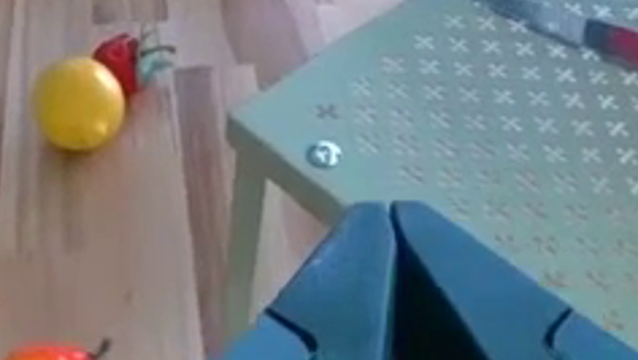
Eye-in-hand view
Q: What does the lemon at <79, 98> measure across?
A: ~46 millimeters
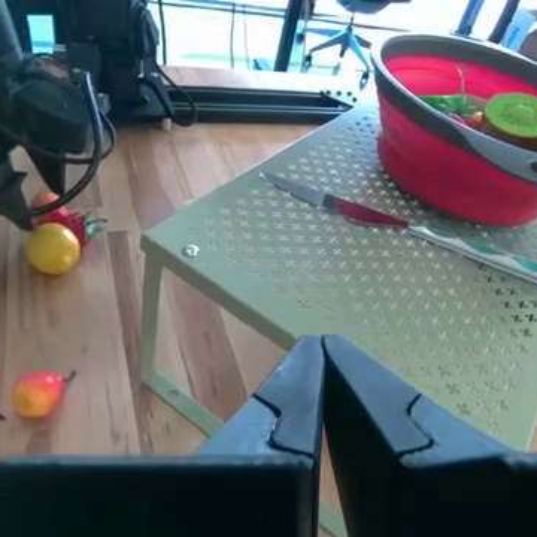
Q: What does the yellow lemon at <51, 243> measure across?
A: ~45 millimeters
